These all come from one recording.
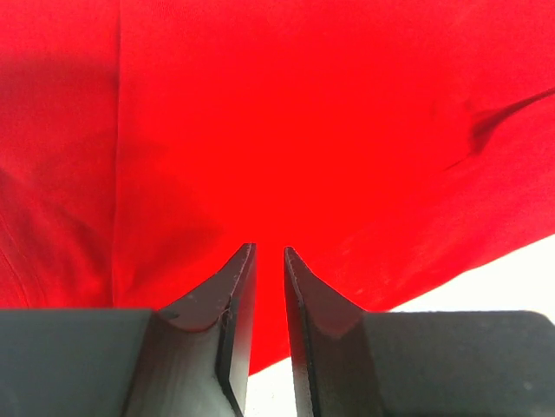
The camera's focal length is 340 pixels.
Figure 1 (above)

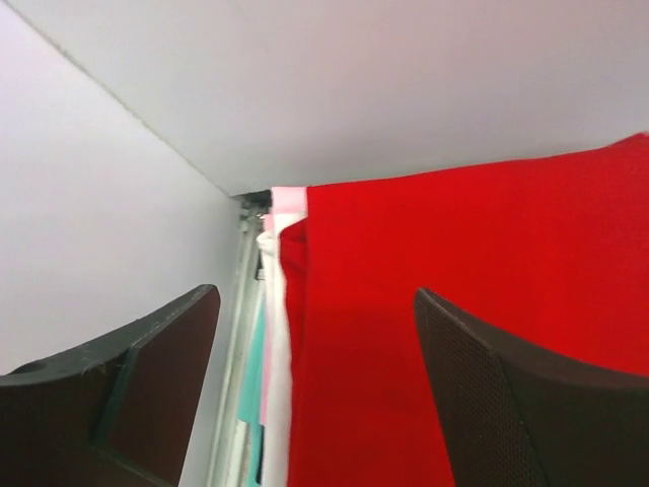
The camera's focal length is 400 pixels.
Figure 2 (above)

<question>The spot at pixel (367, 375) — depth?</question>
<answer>approximately 0.205 meters</answer>
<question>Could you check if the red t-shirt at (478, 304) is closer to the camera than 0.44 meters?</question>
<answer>yes</answer>
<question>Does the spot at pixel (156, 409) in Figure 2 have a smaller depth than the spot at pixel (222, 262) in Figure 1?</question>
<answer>yes</answer>
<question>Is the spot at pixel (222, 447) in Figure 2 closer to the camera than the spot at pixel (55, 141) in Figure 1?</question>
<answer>no</answer>
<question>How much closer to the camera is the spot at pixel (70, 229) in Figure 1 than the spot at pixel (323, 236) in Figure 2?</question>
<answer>0.092 meters</answer>
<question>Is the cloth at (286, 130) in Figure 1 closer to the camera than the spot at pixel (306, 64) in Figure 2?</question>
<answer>yes</answer>
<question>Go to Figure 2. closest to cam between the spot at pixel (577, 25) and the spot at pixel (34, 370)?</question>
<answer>the spot at pixel (34, 370)</answer>
